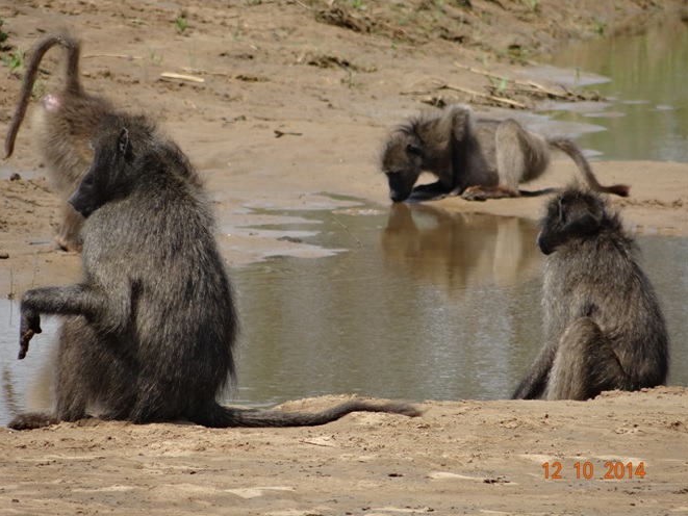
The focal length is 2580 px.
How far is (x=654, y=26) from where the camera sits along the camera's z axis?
2386 inches

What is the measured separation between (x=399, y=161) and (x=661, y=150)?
19.6 feet

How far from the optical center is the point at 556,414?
38.7ft

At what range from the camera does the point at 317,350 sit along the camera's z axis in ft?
53.6

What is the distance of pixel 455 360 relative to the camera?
16047 mm

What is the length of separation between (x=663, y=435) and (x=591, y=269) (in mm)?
2333

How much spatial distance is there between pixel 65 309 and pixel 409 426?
1.62m

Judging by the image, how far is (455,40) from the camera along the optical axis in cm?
4572

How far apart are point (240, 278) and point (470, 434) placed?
874cm

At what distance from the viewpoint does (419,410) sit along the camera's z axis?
40.2 feet

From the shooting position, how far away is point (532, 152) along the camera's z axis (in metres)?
27.7

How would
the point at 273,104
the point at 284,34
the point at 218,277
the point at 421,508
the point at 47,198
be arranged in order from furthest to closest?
the point at 284,34 → the point at 273,104 → the point at 47,198 → the point at 218,277 → the point at 421,508

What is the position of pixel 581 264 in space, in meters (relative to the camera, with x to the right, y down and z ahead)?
(1.25, 0.04, 13.59)

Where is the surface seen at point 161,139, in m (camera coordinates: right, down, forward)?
(-0.88, -0.57, 12.51)

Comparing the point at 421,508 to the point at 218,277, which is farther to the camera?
the point at 218,277

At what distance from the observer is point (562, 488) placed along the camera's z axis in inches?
372

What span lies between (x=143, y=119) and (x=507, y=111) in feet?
80.5

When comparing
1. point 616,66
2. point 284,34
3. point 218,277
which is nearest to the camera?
point 218,277

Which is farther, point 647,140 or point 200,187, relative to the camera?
point 647,140

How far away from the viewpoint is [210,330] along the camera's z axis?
1160 centimetres

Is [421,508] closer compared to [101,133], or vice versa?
[421,508]

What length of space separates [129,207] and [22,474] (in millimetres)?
2546

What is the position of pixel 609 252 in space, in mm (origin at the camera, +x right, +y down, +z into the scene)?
(1396, -30, 13578)
